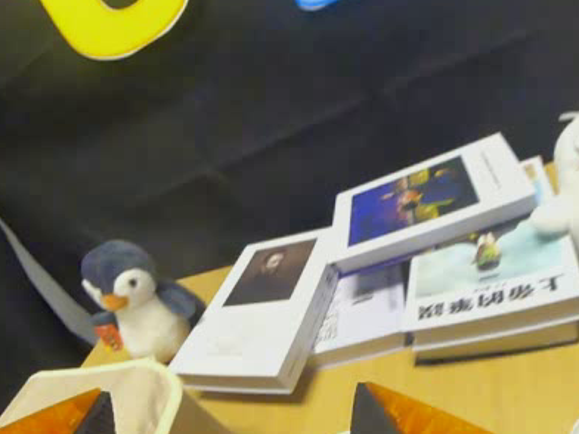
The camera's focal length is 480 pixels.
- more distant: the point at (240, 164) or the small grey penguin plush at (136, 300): point at (240, 164)
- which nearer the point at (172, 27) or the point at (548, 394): point at (548, 394)
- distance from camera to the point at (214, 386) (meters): 0.503
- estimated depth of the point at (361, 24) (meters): 0.658
